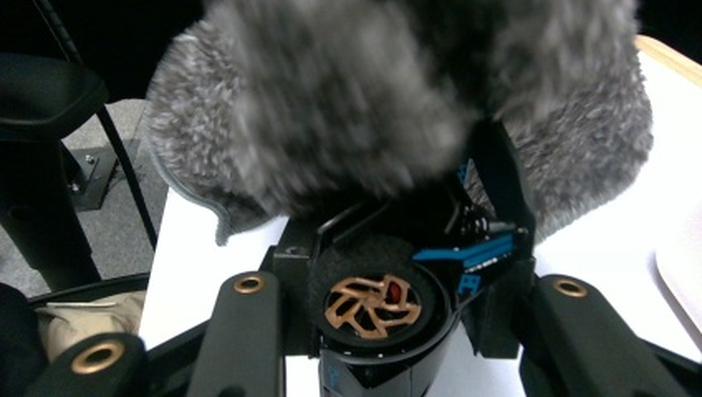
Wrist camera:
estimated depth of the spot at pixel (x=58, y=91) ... 0.288 m
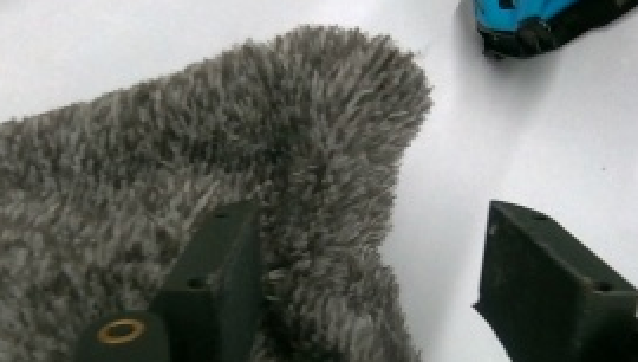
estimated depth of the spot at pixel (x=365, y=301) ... 0.110 m
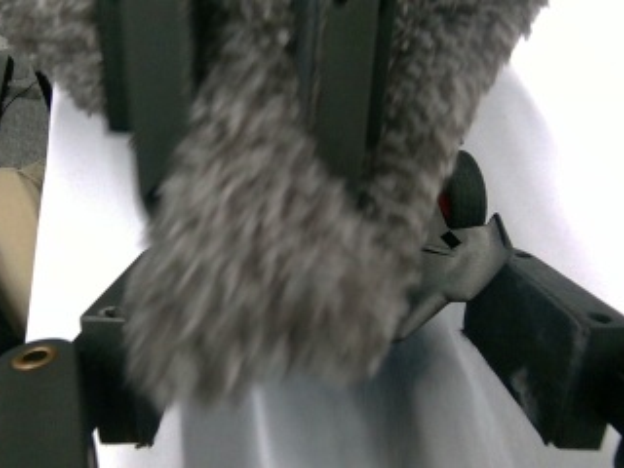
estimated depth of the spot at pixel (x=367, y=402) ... 0.103 m
